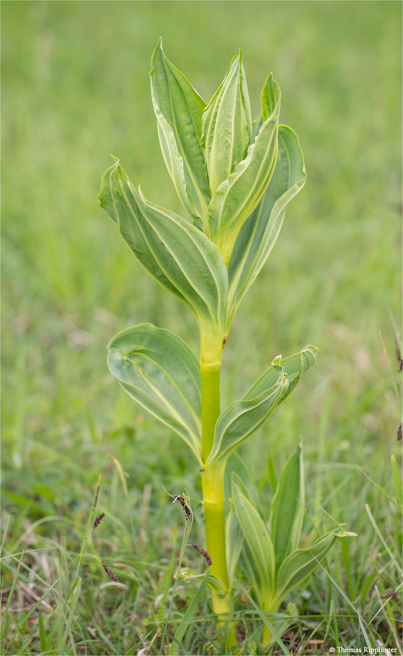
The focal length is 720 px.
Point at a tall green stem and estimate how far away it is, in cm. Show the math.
Location: (213, 477)
Edges: (208, 335), (229, 647)
Apparent size = √((229 − 208)² + (647 − 335)²) = 313 px
Real size ≈ 23.9 cm
Depth = focal length × real size / apparent size = 720 × 23.9 / 313 = 55.0 cm
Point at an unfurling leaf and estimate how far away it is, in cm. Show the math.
Location: (265, 220)
Edges: (228, 322), (297, 137)
Apparent size = √((297 − 228)² + (322 − 137)²) = 197 px
Real size ≈ 15.0 cm
Depth = focal length × real size / apparent size = 720 × 15.0 / 197 = 54.8 cm
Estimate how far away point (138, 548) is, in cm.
70.4
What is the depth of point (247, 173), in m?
0.49
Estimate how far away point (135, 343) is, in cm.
57.6
